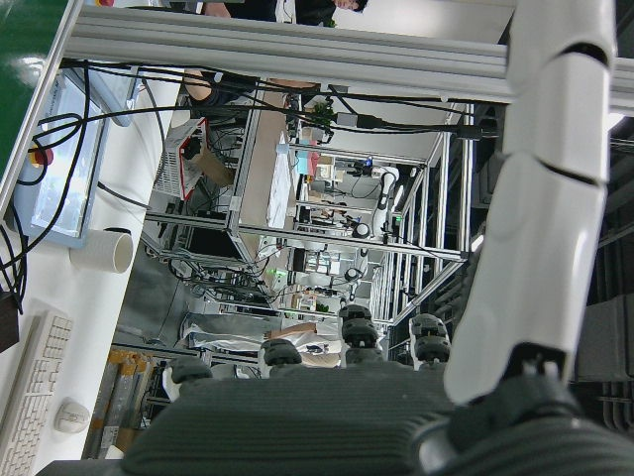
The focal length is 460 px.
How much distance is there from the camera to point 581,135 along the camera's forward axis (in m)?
0.161

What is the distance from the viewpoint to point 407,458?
163mm

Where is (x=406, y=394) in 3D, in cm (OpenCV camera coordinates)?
(3.9, 6.8, 20.6)

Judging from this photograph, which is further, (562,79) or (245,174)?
(245,174)

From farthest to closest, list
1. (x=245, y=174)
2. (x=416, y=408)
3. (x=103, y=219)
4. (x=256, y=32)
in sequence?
(x=245, y=174) → (x=103, y=219) → (x=256, y=32) → (x=416, y=408)

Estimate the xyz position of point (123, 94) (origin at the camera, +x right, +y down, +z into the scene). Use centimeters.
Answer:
(-37.0, -27.8, 87.1)

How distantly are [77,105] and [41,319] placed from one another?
1.267 ft

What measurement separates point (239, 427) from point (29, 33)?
345mm

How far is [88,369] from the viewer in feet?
3.373

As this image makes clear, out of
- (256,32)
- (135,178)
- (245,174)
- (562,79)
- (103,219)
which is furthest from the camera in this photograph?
(245,174)

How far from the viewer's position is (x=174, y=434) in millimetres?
172

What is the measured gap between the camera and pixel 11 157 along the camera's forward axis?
0.344 meters

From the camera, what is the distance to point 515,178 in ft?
0.562

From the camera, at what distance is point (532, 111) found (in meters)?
0.171

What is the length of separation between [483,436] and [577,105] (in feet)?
0.392

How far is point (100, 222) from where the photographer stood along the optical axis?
1.000 meters

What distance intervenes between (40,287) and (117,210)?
29.2 centimetres

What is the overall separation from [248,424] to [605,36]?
0.647 feet

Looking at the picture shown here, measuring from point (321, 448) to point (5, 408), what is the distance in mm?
822

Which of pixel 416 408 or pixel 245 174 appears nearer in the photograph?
pixel 416 408

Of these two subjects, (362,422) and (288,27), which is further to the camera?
(288,27)

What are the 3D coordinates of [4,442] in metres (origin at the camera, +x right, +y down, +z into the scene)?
(-0.518, 0.332, 0.751)

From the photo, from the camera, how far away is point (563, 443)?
13.3 cm
